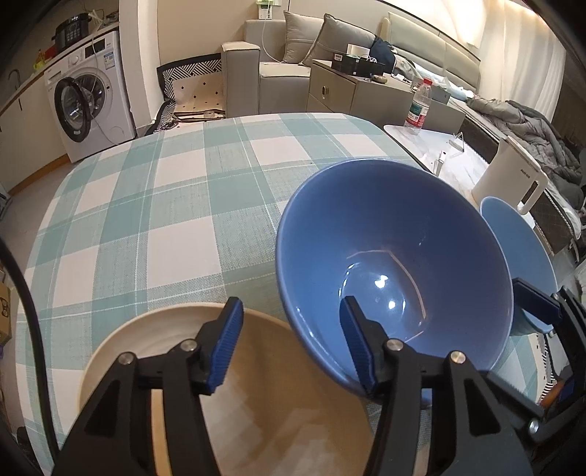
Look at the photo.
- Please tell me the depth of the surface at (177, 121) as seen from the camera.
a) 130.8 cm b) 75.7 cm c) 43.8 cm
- a
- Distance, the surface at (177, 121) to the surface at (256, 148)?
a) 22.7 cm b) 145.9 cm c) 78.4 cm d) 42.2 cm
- b
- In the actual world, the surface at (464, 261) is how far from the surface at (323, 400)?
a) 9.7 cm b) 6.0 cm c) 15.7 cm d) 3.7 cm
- c
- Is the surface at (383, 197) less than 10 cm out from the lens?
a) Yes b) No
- b
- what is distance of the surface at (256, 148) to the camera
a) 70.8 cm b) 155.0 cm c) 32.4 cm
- c
